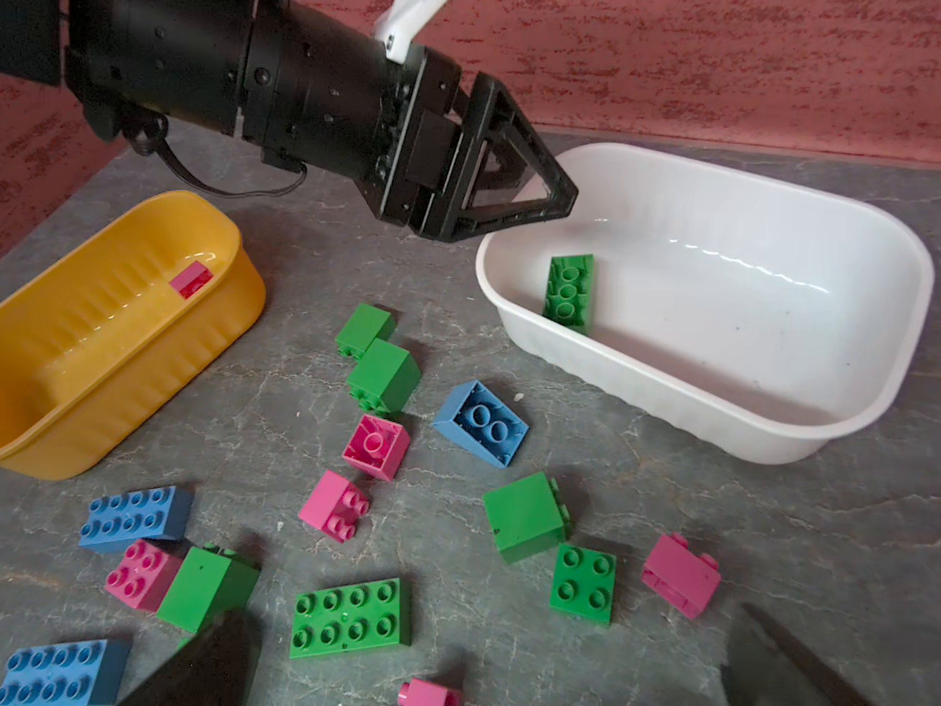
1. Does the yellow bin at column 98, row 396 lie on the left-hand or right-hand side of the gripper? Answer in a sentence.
To reach the yellow bin, the hand has to go left.
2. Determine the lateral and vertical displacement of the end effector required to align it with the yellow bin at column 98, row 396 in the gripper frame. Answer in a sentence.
The in-plane displacement from the gripper axis to the yellow bin at column 98, row 396 amounts to 27.2 cm to the left and 9.2 cm down.
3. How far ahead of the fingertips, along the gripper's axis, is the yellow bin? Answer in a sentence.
The remaining forward travel before the fingers are even with the yellow bin is 24.2 cm.
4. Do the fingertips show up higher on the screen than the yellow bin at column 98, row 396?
No.
